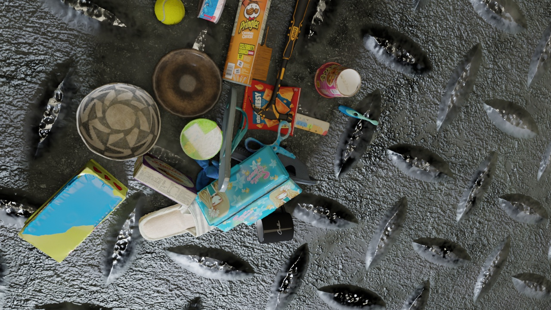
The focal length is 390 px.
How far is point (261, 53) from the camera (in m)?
0.992
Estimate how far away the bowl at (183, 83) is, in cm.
94.0
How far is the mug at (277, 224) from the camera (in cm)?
110.1
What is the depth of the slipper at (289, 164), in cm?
104.2
